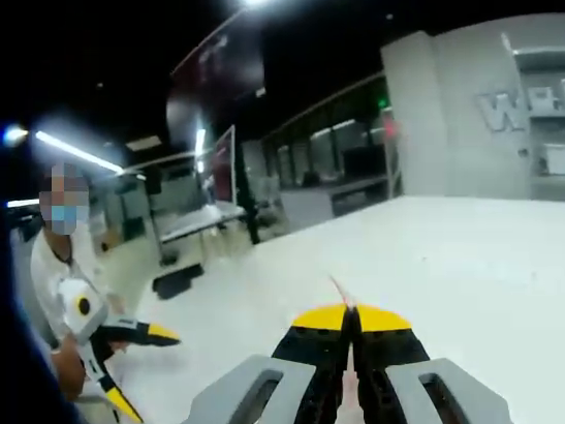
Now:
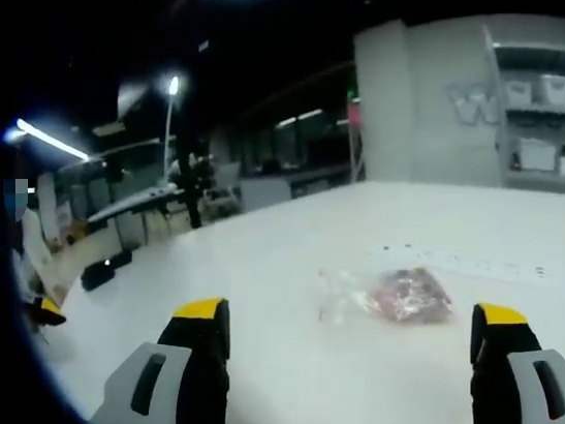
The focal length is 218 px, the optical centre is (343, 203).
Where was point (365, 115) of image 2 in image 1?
[398, 126]
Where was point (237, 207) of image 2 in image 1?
[278, 218]
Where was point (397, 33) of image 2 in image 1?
[422, 43]
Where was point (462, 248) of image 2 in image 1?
[480, 260]
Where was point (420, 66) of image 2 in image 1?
[448, 75]
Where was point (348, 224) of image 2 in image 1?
[393, 241]
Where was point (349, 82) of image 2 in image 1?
[380, 91]
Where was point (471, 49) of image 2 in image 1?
[494, 54]
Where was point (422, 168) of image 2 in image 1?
[455, 176]
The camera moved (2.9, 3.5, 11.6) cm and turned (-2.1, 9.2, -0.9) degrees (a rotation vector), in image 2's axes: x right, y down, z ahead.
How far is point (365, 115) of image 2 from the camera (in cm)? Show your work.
Same point in image 1: (398, 126)
Lens distortion: small
Without the rotation = (398, 126) rotated by (2.1, -9.2, 0.9) degrees = (364, 120)
Disparity in y = 120 - 115 = 5 px, too small to triangulate
Depth ~ 325.0 cm
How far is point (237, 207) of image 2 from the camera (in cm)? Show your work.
Same point in image 1: (278, 218)
Lens distortion: too large to triangulate
Depth ~ 316.6 cm
